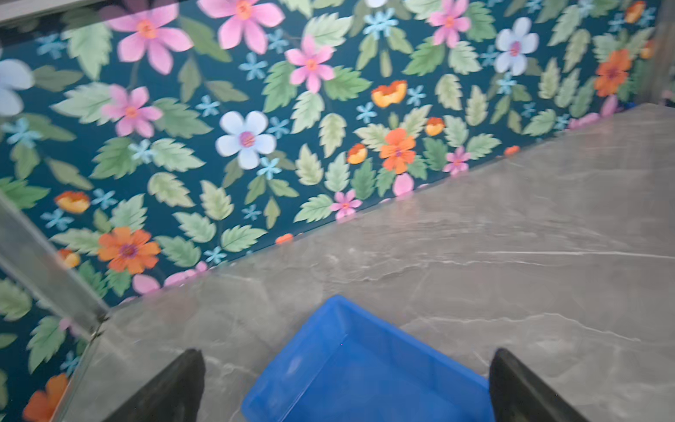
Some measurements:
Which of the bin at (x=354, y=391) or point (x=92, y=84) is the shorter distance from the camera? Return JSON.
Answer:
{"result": "bin at (x=354, y=391)"}
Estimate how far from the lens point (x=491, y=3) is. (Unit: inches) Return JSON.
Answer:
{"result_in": 18.1}
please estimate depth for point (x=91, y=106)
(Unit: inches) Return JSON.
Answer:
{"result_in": 15.7}
